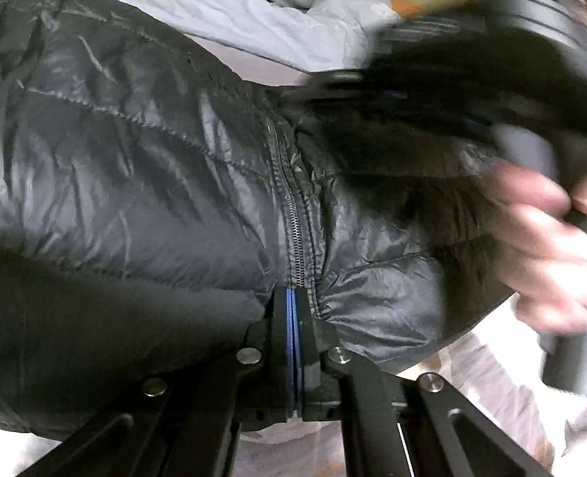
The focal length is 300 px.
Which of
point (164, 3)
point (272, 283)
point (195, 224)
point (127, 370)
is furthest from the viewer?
point (164, 3)

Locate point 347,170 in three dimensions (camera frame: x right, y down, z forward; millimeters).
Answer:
(26, -32, 138)

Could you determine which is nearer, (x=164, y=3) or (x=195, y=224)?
(x=195, y=224)

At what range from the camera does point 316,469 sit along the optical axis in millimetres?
93

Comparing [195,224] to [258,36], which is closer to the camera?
[195,224]

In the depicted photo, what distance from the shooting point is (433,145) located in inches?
6.17

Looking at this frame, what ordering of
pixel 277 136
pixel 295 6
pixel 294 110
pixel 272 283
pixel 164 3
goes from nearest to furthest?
pixel 272 283
pixel 277 136
pixel 294 110
pixel 164 3
pixel 295 6

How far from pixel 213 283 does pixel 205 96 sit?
0.074 meters

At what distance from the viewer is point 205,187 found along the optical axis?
9.6 centimetres

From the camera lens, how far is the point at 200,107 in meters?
0.104

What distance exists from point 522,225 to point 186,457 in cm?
13.0

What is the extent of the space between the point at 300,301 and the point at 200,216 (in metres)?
0.044

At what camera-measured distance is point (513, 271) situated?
10.0cm

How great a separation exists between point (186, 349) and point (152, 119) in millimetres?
75

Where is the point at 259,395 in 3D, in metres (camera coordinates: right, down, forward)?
(-0.008, 0.038, 0.066)

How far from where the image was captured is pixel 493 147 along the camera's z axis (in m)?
0.100

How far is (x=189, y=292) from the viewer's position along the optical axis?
0.278ft

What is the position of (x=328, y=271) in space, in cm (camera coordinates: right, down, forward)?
(1.4, 1.4, 12.1)

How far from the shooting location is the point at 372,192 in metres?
0.136

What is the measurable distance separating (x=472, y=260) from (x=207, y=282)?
0.142m

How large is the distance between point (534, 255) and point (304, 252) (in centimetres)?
9.7

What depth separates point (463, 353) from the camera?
0.598 ft

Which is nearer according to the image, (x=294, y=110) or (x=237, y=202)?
(x=237, y=202)
